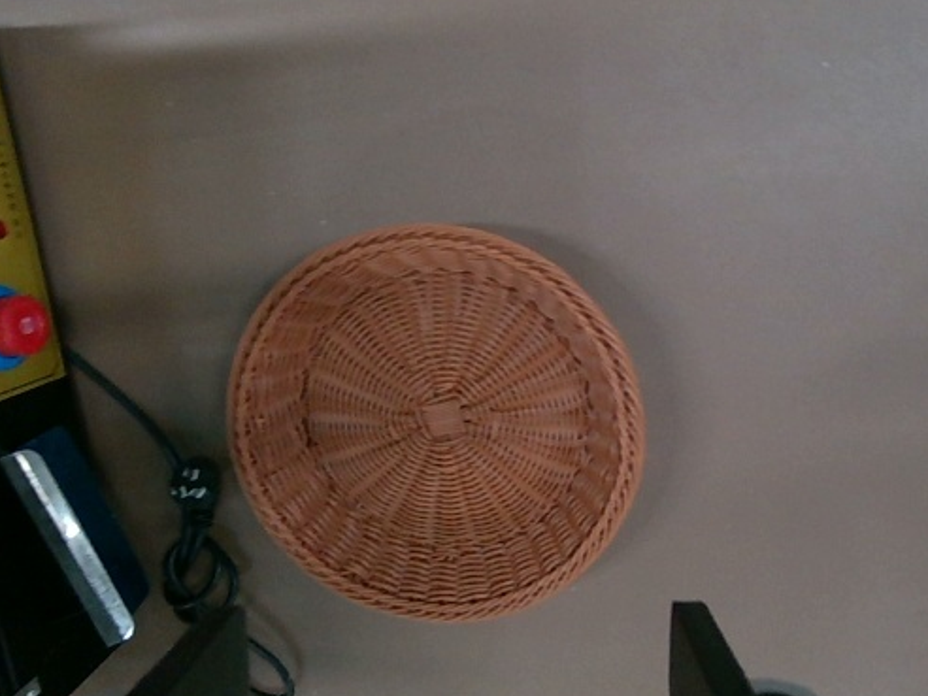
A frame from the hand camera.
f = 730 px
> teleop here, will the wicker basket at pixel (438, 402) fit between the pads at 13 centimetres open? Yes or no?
No.
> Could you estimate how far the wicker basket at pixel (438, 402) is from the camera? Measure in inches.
It's about 21.6 inches away.
